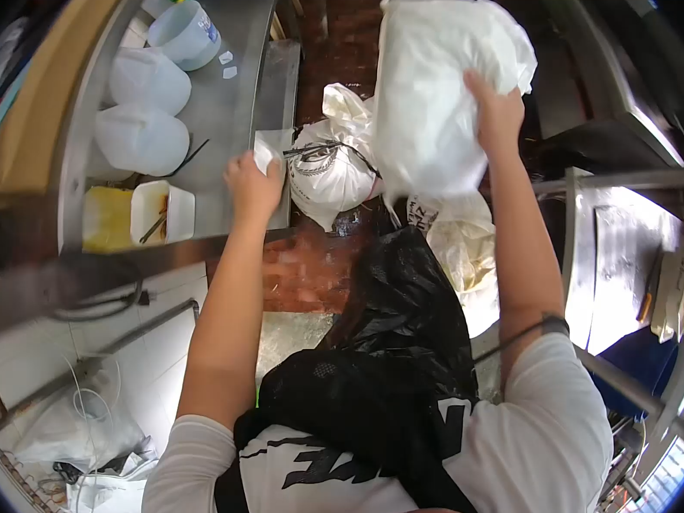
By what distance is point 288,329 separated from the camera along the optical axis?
135.6 centimetres

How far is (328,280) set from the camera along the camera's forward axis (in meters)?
1.20

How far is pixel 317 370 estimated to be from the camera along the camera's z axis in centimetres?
27.7

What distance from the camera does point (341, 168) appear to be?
0.78 metres

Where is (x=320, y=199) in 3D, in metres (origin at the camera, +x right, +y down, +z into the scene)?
(-0.067, -0.181, 0.839)

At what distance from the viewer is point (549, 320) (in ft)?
0.80

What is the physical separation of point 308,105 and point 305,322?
1.12m

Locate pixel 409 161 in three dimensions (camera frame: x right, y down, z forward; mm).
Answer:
(97, -138, 360)

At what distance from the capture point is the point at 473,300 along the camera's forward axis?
0.83 metres

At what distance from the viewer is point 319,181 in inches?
30.88

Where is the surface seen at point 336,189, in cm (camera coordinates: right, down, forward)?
(-1.6, -20.8, 81.8)

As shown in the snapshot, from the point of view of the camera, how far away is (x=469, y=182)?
0.42m

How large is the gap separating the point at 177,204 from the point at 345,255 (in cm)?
81.5

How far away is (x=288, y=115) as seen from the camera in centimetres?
94.6
